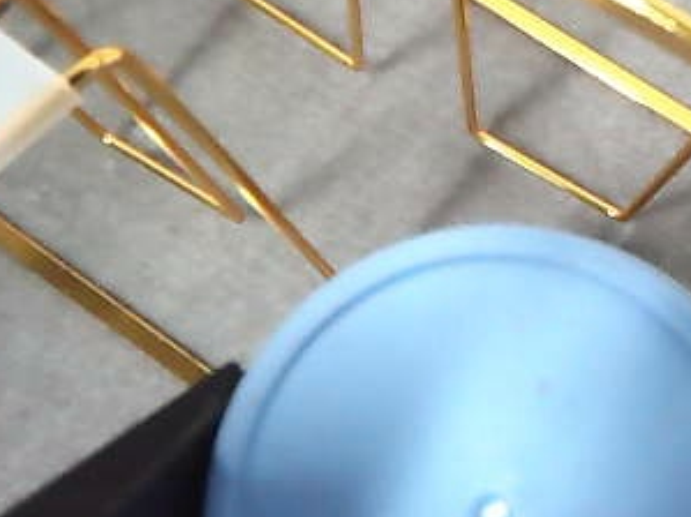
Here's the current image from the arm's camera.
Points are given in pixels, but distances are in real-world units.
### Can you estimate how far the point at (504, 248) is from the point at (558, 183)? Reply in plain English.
The point at (558, 183) and the point at (504, 248) are 15.4cm apart.

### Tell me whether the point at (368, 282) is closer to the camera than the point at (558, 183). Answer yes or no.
yes

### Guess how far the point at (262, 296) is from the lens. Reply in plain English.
The point at (262, 296) sits 27.1cm from the camera.

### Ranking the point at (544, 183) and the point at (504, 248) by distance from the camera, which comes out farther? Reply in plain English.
From the camera's viewpoint, the farther of the point at (544, 183) and the point at (504, 248) is the point at (544, 183).

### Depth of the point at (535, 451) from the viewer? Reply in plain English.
Relative to the camera, the point at (535, 451) sits at a depth of 10.7cm.

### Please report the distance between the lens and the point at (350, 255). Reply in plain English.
Measured from the camera, the point at (350, 255) is 27.0cm away.

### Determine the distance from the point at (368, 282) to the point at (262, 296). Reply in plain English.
As the crow flies, the point at (368, 282) to the point at (262, 296) is 15.6cm.

